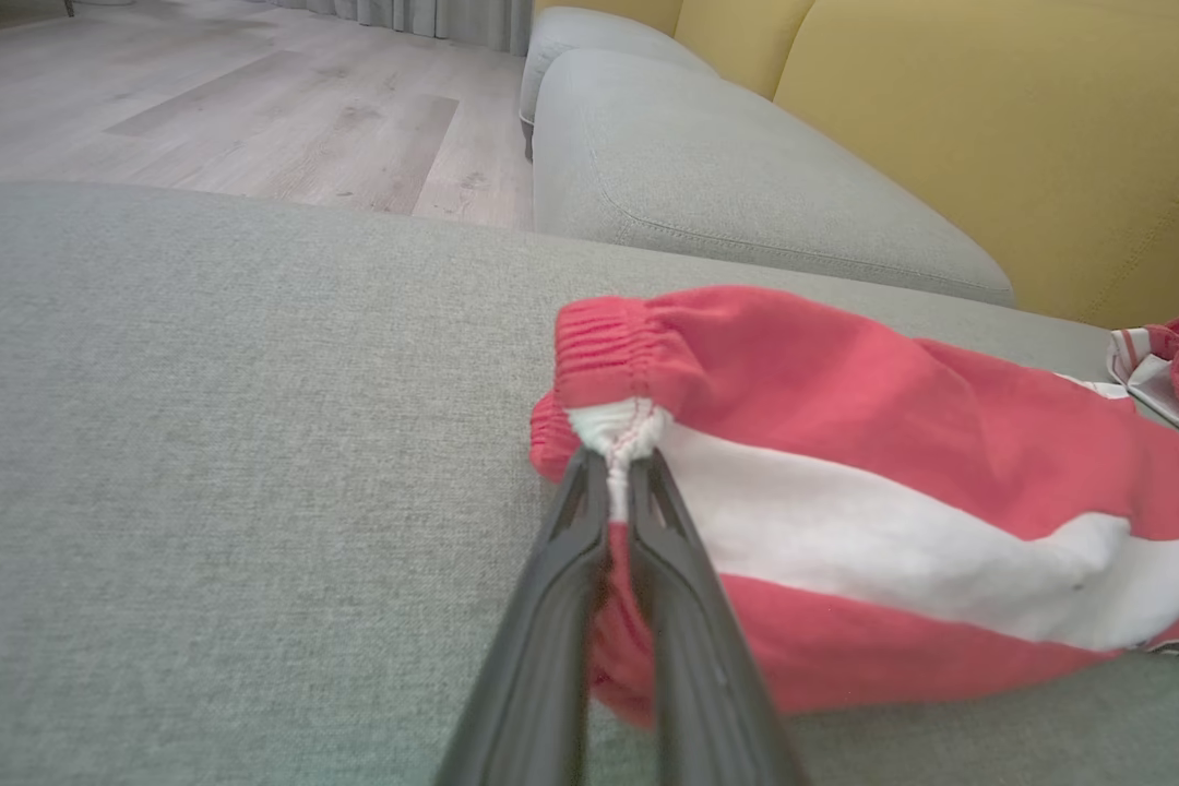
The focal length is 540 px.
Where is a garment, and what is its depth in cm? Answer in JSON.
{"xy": [971, 533], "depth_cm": 11.3}
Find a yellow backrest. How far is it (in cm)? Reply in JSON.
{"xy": [1092, 123], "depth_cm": 61.9}
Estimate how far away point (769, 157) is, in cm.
68.0
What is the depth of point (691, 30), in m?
2.05
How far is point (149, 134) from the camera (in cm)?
118.1
